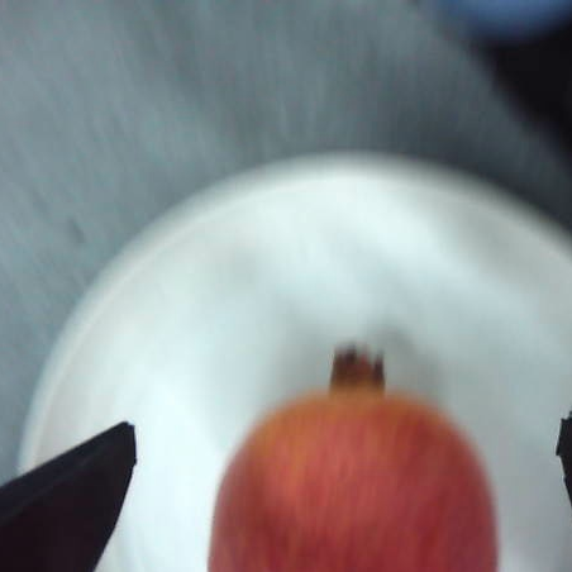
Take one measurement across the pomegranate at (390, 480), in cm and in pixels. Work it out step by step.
Physical span ~ 6.3 cm
Edges: (223, 480), (486, 480)
Apparent span = 486 - 223 = 263 px
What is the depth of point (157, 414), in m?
0.195
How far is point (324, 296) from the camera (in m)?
0.198
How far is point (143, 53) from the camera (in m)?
0.210
